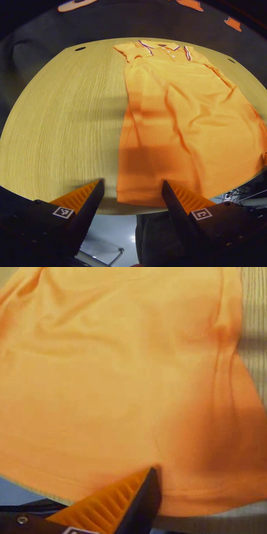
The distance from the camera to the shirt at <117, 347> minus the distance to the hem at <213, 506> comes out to 5.9cm.
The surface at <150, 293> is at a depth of 20.6cm.
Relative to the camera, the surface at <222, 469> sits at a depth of 14.0cm.
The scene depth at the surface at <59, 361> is 20.9cm.
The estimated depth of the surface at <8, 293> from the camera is 28.3cm.
